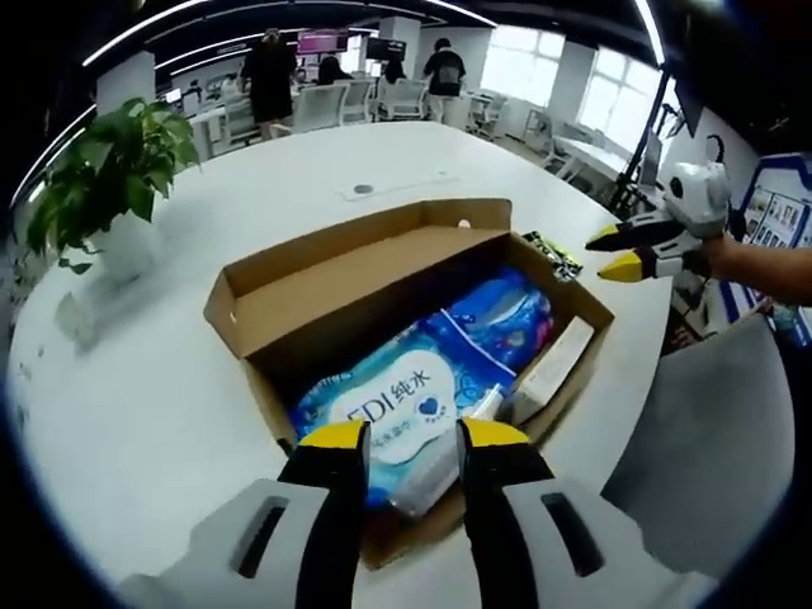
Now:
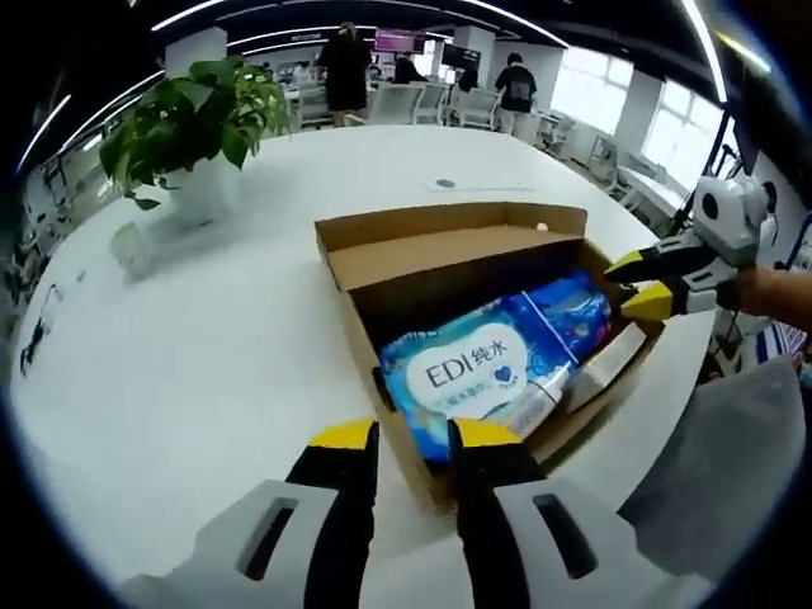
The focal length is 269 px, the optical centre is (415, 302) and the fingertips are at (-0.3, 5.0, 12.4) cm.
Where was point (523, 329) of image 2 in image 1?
[447, 351]
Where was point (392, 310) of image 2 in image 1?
[303, 357]
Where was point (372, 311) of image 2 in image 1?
[281, 364]
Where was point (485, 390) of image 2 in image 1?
[411, 427]
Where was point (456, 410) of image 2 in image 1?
[383, 452]
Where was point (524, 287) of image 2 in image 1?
[446, 301]
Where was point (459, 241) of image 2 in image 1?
[374, 259]
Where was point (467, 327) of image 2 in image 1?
[385, 361]
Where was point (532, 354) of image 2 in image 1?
[460, 376]
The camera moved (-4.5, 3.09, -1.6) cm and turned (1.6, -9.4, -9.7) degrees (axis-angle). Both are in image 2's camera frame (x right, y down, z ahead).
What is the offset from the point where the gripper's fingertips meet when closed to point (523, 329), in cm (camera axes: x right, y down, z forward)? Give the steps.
Match in image 1: (447, 351)
Lens distortion: too large to triangulate
Depth by eye ≈ 23.8 cm
Right of the camera ≈ 10.2 cm
Down from the camera ≈ 2.5 cm
Offset = (right, down, depth) − fingertips = (10.2, 2.5, 23.8) − (-0.3, 5.0, 12.4) = (10.5, -2.5, 11.4) cm
Would closing now pinch that exact spot? no
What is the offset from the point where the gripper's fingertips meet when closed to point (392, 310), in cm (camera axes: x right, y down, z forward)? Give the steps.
Match in image 1: (303, 357)
Lens distortion: too large to triangulate
Depth by eye ≈ 21.1 cm
Right of the camera = (x − centre x) × depth / focal length = (392 − 415) × 21.1 / 269 = -1.8 cm
Down from the camera = (y − centre y) × depth / focal length = (310 − 302) × 21.1 / 269 = 0.6 cm
Offset = (right, down, depth) − fingertips = (-1.8, 0.6, 21.1) − (-0.3, 5.0, 12.4) = (-1.5, -4.4, 8.7) cm
Would closing now pinch that exact spot? no
